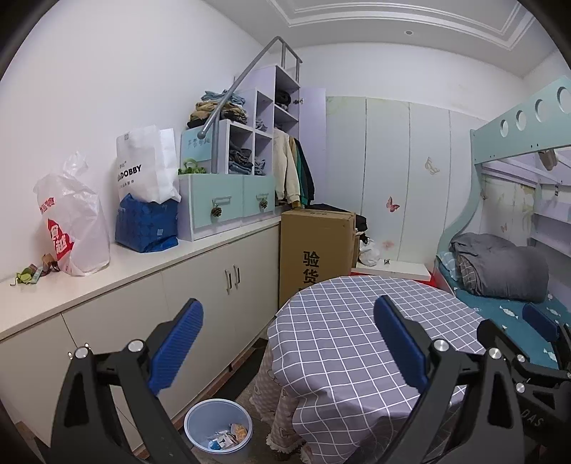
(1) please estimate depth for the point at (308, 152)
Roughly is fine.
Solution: around 1871 mm
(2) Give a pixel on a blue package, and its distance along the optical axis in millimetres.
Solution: (146, 223), 724 mm
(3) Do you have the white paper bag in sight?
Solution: yes
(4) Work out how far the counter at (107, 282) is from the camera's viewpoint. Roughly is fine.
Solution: around 466 mm
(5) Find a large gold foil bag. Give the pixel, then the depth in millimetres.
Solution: I can't see the large gold foil bag here.
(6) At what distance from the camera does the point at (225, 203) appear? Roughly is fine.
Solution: around 1067 mm
